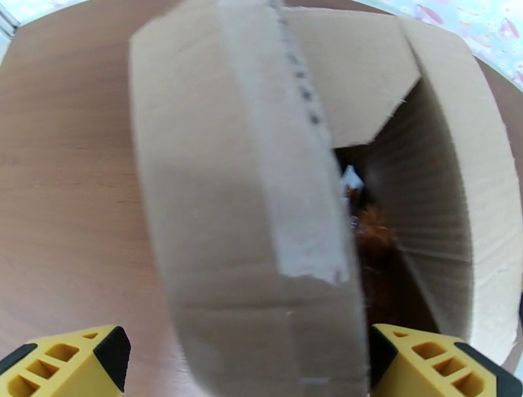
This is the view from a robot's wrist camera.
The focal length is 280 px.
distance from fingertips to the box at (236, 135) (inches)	3
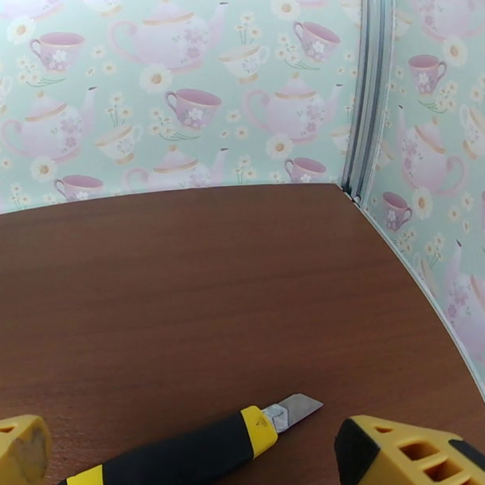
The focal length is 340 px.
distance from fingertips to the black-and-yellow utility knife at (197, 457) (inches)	3
